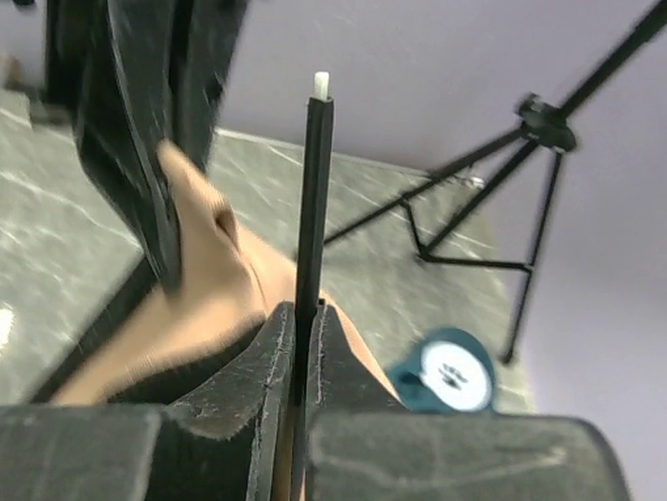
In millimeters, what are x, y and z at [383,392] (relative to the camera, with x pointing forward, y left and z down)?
(85, -8, 24)

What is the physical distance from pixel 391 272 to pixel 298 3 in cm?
35.7

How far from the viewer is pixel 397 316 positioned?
0.677m

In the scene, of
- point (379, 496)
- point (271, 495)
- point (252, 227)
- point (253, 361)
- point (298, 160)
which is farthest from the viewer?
point (298, 160)

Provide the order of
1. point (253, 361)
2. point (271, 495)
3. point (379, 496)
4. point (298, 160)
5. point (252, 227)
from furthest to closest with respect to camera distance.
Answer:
1. point (298, 160)
2. point (252, 227)
3. point (253, 361)
4. point (271, 495)
5. point (379, 496)

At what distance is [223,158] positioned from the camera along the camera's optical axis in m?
0.694

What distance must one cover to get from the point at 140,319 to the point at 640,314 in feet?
1.867

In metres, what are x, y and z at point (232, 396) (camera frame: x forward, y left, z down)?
(0.082, 0.016, 0.023)

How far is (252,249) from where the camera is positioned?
0.188m

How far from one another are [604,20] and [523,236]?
299 millimetres

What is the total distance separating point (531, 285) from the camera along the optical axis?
629 millimetres

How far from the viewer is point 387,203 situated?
1.980 ft

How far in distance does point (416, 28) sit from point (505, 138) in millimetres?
203

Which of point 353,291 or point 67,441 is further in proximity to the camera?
point 353,291

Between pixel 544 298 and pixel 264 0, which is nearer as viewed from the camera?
pixel 264 0

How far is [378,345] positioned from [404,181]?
28.4 cm

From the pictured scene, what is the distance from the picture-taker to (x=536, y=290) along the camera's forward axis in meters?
0.730

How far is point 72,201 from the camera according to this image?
1.910ft

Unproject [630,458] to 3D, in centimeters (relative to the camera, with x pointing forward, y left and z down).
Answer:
(56.9, -33.0, 23.0)

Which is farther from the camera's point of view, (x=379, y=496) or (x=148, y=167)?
(x=148, y=167)

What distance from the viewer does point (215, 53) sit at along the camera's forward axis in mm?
192

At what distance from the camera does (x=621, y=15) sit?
2.126 feet

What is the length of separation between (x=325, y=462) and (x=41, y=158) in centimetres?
66.8
